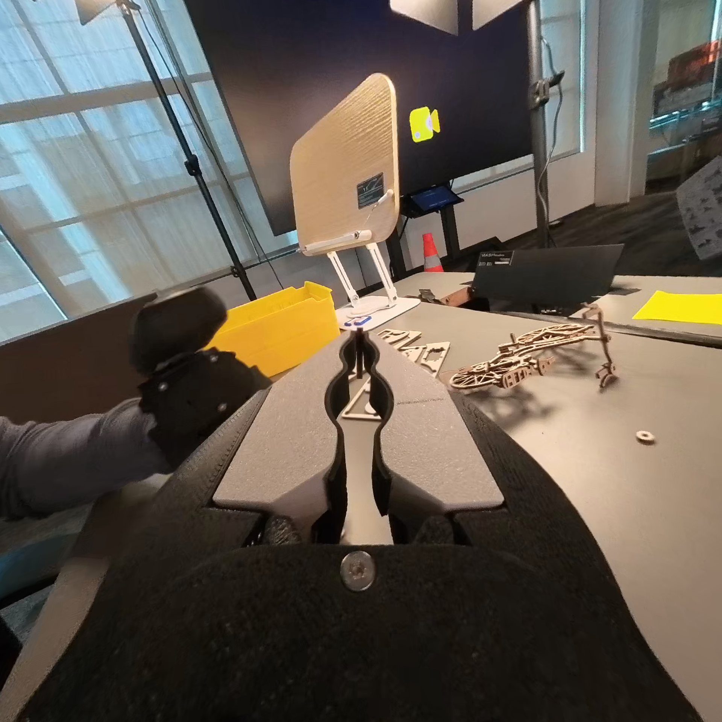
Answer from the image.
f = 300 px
range to the washer located at x=645, y=437 = 21.0 cm
distance between the yellow bin located at x=273, y=332 and the washer located at x=645, y=437 = 44.8 cm
camera depth of the wooden bicycle model located at x=519, y=363 = 28.5 cm
depth of the yellow bin located at x=273, y=332 = 48.7 cm
range to the white tablet stand located at x=348, y=164 = 54.4 cm
